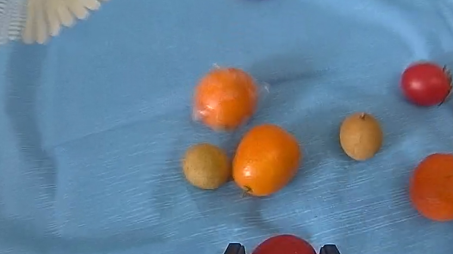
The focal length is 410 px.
Operator: Find the true width of the orange fruit near (267, 159). I need it in centimetres.
Robot: 3.4 centimetres
Operator: From this vantage point, how far off is the tan fruit near (206, 166) (centimetres)?
Robot: 22.4 centimetres
Operator: What depth would a depth sensor at the camera report for the orange fruit near (267, 159) (centimetres)?
Robot: 21.4 centimetres
Operator: Determine the distance from the tan fruit near (206, 166) to the orange fruit near (267, 159). I need it in centimetres.
Robot: 3.6 centimetres
